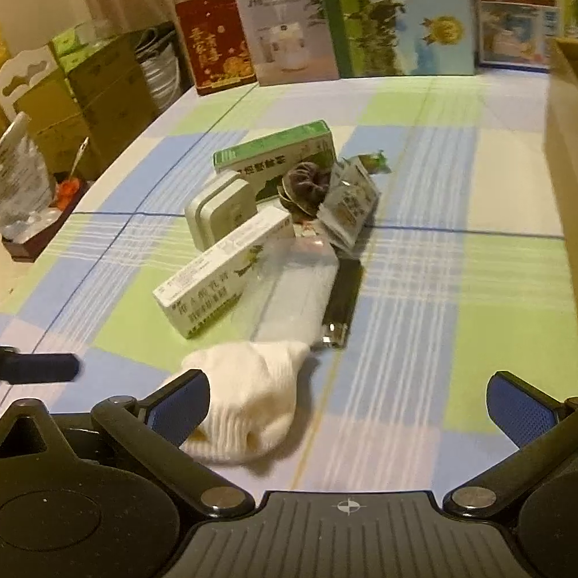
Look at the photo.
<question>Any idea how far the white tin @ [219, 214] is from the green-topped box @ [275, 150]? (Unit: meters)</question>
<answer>0.09 meters</answer>
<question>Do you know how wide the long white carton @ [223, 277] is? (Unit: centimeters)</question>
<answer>4 centimeters</answer>
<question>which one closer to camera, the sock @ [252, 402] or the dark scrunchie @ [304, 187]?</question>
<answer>The sock</answer>
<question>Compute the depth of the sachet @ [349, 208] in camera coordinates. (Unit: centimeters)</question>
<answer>35 centimeters</answer>
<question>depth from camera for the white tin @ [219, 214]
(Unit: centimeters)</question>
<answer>35 centimeters</answer>
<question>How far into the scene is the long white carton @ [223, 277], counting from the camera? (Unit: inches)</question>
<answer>13 inches</answer>
